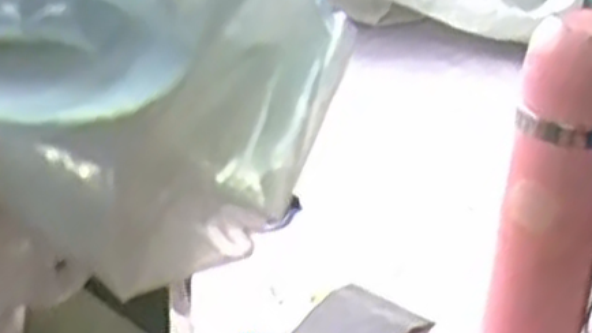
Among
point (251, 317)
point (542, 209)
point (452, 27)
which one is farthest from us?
point (452, 27)

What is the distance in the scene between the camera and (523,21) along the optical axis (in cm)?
105.1

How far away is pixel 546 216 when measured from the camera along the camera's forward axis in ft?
2.014

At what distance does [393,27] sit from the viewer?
1.232m

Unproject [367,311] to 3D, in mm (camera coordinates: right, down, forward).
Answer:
(50, 102, 715)

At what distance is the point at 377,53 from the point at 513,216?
67.9cm

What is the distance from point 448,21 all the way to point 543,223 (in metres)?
0.580

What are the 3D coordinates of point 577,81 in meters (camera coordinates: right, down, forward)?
(0.153, -0.046, 0.558)

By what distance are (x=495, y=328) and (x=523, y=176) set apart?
0.106 metres

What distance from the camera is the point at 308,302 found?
28.34 inches

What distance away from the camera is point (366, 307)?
718mm

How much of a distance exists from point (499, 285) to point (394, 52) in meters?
0.662

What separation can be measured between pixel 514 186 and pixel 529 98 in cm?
5.2

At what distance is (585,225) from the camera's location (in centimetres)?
63.6

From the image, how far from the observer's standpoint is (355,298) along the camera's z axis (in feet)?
2.388

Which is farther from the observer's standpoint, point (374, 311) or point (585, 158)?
point (374, 311)

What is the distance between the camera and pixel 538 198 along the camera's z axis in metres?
0.600

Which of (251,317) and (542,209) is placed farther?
(251,317)

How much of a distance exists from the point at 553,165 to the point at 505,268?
7.2 centimetres

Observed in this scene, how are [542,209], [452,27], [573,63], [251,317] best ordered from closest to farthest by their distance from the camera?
1. [573,63]
2. [542,209]
3. [251,317]
4. [452,27]

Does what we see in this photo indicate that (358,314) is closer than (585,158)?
No

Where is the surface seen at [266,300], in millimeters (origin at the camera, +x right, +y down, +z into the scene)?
(-20, 93, 698)

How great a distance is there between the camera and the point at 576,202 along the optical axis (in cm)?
62.0
